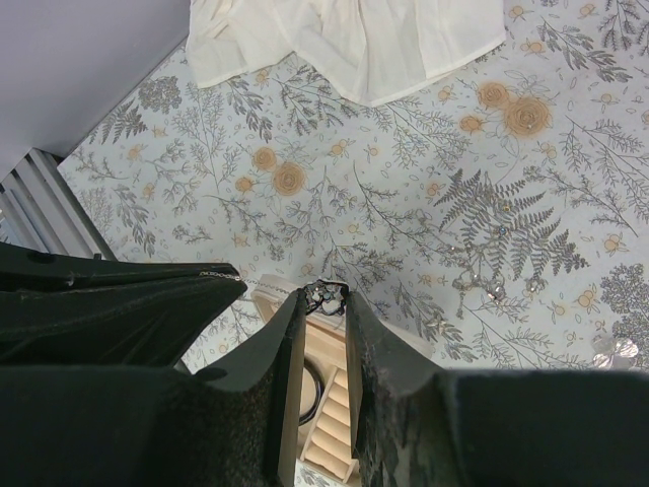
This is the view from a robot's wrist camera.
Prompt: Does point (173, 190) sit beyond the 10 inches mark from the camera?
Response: yes

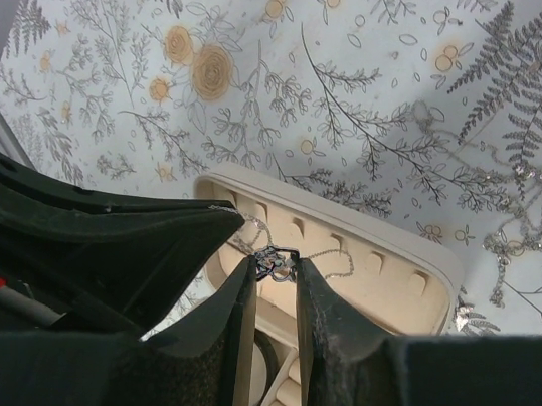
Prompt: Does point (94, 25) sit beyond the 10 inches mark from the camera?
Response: yes

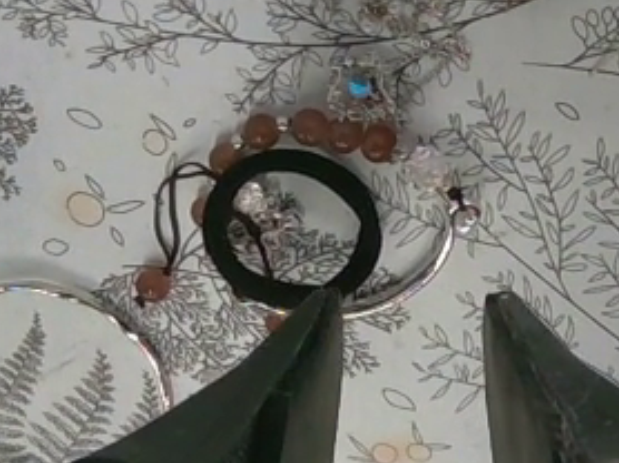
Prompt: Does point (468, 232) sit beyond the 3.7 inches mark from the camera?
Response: yes

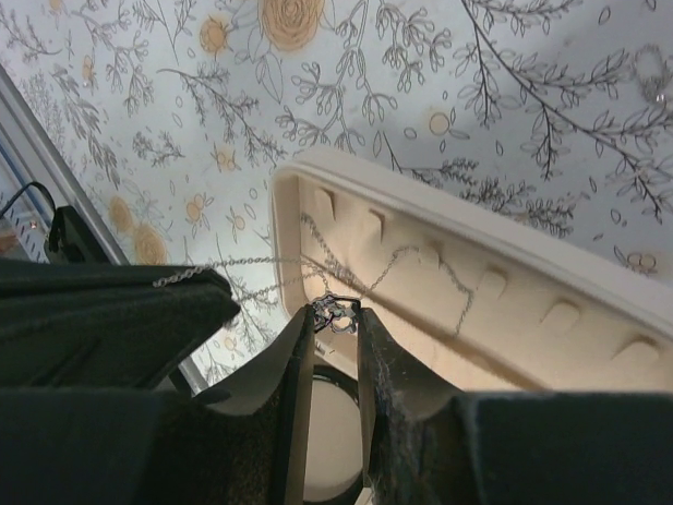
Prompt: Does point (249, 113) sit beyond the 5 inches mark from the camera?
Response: yes

